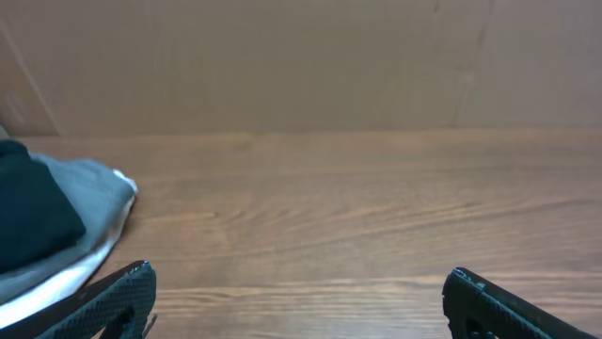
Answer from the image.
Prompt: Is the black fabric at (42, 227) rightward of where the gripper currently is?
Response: No

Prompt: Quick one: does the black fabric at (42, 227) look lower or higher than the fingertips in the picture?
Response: Higher

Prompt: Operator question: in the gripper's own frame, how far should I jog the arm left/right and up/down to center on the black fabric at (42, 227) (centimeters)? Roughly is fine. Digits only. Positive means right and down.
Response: [-23, 9]

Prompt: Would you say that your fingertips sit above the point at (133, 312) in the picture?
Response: Yes

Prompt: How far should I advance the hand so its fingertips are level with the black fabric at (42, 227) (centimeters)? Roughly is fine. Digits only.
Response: 15

